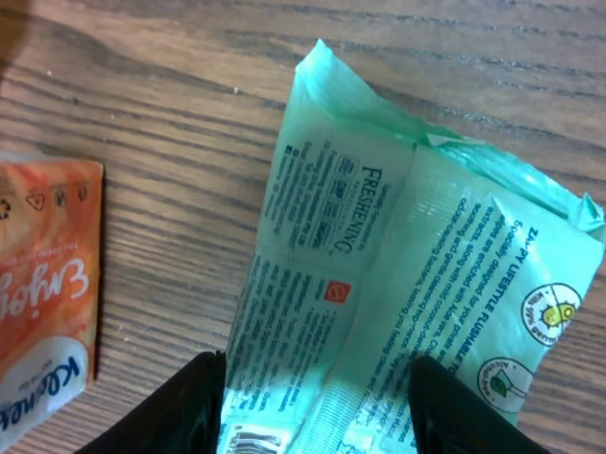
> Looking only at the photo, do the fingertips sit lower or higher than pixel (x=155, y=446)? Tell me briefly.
The fingertips are higher in the photo.
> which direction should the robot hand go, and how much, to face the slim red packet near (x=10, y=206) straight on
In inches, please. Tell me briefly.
Translate 2.7 inches left and 1.5 inches up.
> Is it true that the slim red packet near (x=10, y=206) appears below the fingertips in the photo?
No.
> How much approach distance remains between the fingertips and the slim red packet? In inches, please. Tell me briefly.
It's 0.5 inches.
